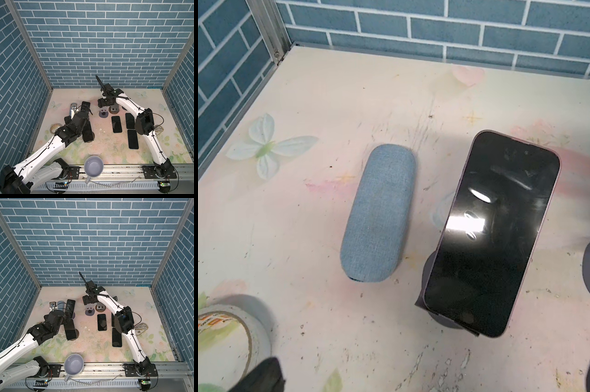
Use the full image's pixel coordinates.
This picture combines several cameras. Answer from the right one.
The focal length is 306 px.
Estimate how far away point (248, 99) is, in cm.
54.2
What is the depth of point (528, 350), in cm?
28.5
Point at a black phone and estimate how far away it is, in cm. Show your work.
Position in the image: (492, 230)
Edges: (447, 219), (532, 249)
Size in pixels = sqrt((532 - 447)^2 + (249 - 219)^2) = 90 px
True size ≈ 7.1 cm
Distance from the camera = focal length * true size / size in pixels = 306 * 7.1 / 90 = 24.1 cm
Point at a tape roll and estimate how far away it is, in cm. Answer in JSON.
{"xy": [205, 360], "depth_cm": 28.2}
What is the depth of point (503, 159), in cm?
24.5
